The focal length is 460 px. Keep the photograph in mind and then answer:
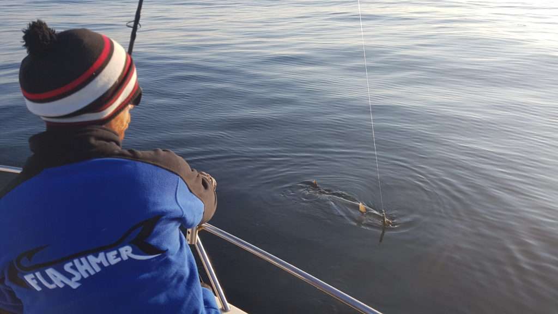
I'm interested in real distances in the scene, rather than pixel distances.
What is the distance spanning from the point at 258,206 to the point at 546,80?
30.4 ft

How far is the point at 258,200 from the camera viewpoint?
5.53 m

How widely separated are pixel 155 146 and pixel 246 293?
3731mm

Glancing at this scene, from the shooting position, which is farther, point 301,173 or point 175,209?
point 301,173

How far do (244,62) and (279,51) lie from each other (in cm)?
186

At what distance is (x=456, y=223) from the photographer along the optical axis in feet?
16.8

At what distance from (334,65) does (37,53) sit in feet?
38.8

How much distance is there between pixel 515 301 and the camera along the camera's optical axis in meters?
3.99

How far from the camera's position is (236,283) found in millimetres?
4102

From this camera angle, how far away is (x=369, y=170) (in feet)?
21.1

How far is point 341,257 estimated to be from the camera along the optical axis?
4.50m

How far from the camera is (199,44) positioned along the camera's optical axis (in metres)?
15.2

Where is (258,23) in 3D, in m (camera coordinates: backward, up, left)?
(-20.06, 5.83, 0.91)

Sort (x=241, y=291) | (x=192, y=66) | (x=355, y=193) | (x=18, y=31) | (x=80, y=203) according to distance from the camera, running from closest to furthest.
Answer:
(x=80, y=203) → (x=241, y=291) → (x=355, y=193) → (x=192, y=66) → (x=18, y=31)

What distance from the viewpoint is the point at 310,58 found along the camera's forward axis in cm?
1343

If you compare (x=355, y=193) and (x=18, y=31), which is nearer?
(x=355, y=193)

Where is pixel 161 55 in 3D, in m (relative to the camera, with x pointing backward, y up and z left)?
(-13.48, 2.98, 3.44)

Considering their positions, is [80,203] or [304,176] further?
[304,176]

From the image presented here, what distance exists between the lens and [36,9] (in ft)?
67.8

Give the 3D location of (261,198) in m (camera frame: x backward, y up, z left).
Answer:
(-5.61, -0.50, 0.22)

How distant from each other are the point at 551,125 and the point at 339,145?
396 centimetres

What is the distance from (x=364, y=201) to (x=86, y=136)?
4.55 m

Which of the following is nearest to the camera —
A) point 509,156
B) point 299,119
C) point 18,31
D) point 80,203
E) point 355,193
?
point 80,203
